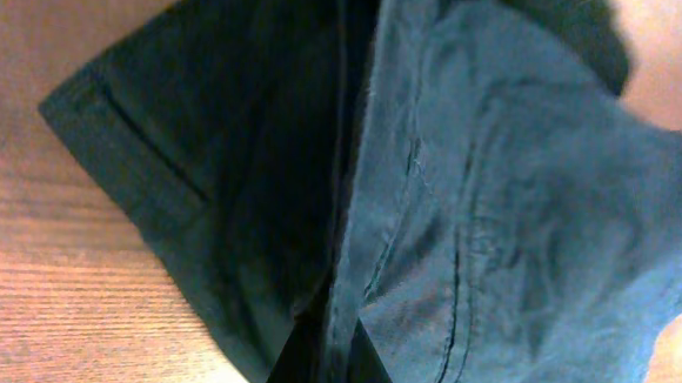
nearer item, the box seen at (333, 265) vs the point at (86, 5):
Can't see any box
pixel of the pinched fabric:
(449, 188)
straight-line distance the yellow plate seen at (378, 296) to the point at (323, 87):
No yellow plate in view
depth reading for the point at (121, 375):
13 cm
